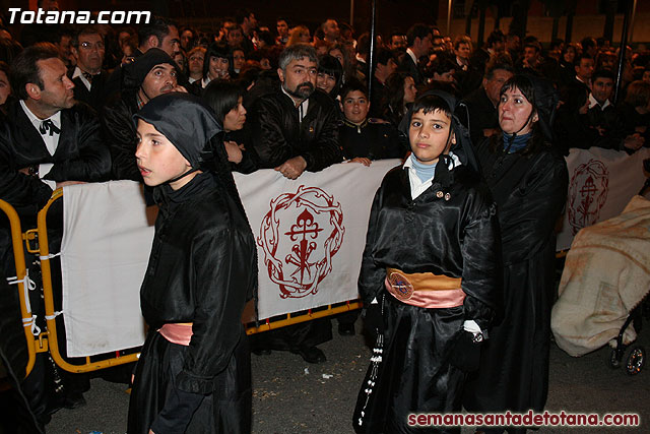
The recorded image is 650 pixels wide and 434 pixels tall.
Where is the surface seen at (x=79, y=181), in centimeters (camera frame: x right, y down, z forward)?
(-180, -26, 468)

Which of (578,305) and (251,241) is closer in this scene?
(251,241)

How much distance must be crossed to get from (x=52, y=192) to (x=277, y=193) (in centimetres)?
168

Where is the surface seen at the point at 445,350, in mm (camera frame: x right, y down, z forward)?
(692, 765, 3660)

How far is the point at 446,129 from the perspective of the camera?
11.9ft

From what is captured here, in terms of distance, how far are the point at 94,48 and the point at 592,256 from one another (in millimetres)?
5939

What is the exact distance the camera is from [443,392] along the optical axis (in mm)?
3693

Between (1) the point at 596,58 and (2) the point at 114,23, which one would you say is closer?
(1) the point at 596,58

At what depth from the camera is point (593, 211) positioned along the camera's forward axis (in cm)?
739

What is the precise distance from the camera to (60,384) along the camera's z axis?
4.75 m

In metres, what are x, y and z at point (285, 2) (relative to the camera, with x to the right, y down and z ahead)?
(-1.70, -9.30, 27.62)

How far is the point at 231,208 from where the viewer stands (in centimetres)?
284

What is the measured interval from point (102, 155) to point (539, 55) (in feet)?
40.5

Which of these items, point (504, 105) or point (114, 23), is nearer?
point (504, 105)

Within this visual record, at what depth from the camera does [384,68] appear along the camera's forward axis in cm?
916

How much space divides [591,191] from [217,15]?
21.5 m

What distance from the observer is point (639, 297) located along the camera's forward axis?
5520 millimetres

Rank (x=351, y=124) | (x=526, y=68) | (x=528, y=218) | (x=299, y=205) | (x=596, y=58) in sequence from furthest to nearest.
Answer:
(x=596, y=58) → (x=526, y=68) → (x=351, y=124) → (x=299, y=205) → (x=528, y=218)

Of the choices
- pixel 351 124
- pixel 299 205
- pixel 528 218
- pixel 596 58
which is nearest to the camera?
pixel 528 218

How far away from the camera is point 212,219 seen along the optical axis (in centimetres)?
276

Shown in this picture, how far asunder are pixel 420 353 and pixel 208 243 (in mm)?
1570

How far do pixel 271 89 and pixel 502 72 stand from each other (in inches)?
113

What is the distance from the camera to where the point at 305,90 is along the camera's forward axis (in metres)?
5.59
